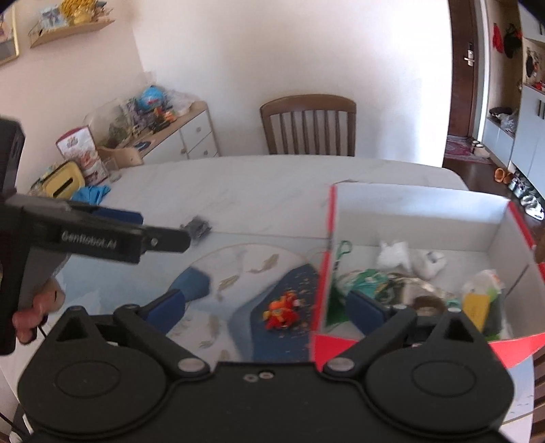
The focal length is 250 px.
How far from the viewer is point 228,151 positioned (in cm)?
143.9

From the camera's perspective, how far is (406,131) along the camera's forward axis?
1099mm

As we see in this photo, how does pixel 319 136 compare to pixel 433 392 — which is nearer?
pixel 433 392

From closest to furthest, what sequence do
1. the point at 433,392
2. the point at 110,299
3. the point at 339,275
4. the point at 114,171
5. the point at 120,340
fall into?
the point at 433,392, the point at 120,340, the point at 339,275, the point at 110,299, the point at 114,171

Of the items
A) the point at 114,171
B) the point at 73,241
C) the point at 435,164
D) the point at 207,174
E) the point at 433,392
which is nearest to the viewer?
the point at 433,392

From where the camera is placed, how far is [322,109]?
107.5cm

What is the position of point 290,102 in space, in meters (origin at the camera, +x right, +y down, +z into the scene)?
(0.109, -0.612, 1.081)

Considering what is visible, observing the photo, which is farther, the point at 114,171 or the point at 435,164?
the point at 435,164

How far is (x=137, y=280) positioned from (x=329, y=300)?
0.324 meters

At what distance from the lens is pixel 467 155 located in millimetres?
1953

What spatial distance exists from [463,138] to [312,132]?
245.5 cm

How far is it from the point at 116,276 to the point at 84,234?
1.172ft

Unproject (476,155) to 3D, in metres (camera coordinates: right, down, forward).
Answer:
(2.244, -0.823, 1.931)

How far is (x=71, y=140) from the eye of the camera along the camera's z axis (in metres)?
0.665

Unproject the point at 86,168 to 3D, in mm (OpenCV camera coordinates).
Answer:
(-666, -236, 738)

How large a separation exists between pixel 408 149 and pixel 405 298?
47.73 inches

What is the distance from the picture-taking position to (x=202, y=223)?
0.450m

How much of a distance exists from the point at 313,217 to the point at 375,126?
0.976 meters

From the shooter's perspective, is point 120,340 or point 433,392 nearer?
point 433,392

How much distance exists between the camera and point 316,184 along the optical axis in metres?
0.528

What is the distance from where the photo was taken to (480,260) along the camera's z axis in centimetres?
30.2

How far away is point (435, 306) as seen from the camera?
0.212m

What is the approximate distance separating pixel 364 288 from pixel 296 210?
0.243m
